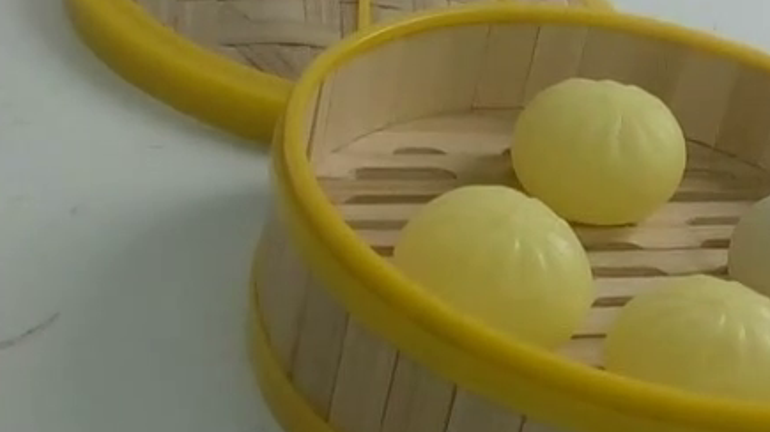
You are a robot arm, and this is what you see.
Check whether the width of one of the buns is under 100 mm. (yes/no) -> Yes.
